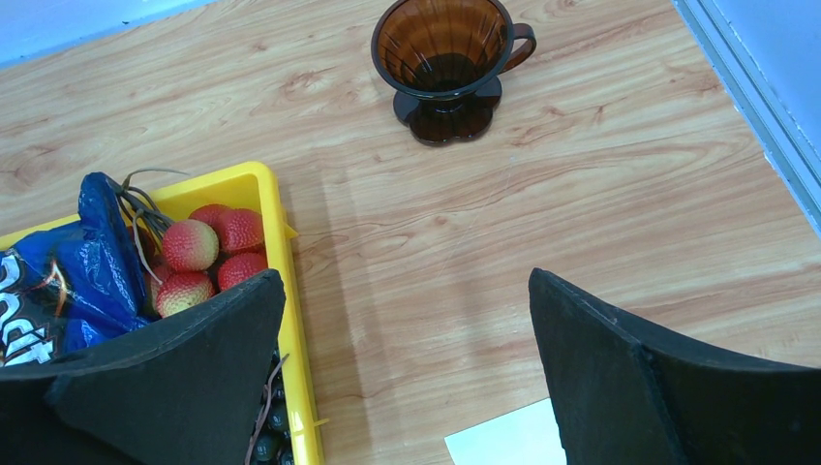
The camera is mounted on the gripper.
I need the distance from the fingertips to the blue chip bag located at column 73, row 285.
26.2 cm
